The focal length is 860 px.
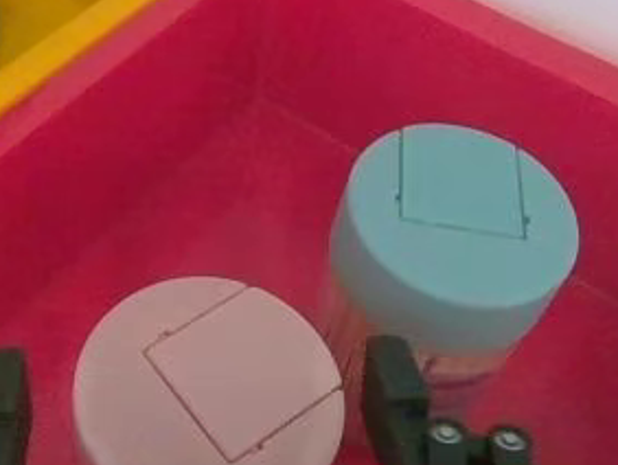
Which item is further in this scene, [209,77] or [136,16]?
[209,77]

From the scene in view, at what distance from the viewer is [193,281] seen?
170mm

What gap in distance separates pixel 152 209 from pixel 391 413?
0.14 m

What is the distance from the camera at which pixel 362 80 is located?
281 millimetres

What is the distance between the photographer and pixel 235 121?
301mm

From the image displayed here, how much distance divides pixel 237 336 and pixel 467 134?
3.00 inches

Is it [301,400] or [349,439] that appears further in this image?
[349,439]

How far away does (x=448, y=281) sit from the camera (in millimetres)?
180

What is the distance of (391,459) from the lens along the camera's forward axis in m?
0.16

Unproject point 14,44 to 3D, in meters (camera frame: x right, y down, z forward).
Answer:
(-0.111, -0.071, 0.310)

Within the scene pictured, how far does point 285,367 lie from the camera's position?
0.16 m

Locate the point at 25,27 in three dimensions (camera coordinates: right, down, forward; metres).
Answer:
(-0.109, -0.079, 0.316)

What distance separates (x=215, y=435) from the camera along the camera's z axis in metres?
0.15

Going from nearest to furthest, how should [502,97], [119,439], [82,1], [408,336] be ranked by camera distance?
[119,439] < [408,336] < [502,97] < [82,1]

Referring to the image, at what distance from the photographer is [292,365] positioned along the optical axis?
163mm

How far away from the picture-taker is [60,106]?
0.21 m

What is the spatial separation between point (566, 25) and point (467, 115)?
0.04 metres

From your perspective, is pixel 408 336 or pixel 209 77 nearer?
pixel 408 336

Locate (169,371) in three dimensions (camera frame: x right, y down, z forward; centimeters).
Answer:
(-2.5, 2.5, 15.7)

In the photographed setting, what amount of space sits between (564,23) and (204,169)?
0.12 metres

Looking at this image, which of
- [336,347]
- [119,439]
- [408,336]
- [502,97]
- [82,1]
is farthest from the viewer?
[82,1]

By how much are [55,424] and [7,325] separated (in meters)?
0.03
